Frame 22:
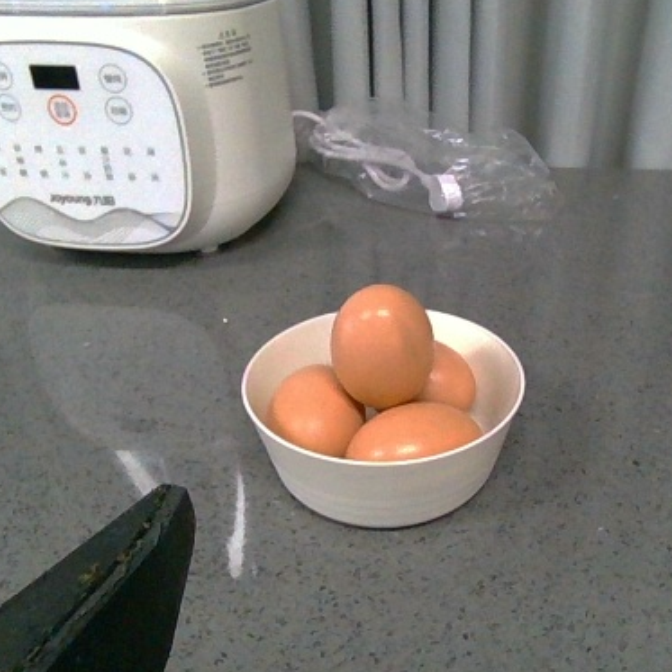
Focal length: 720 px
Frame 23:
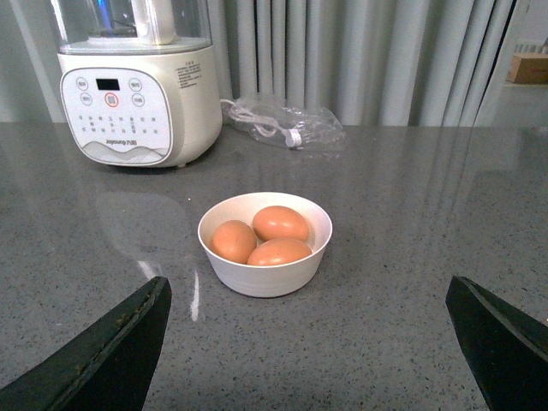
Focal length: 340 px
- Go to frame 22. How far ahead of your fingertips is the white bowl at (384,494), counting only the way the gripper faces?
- 0.130 m
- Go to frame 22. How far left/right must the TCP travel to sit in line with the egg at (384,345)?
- 0.020 m left
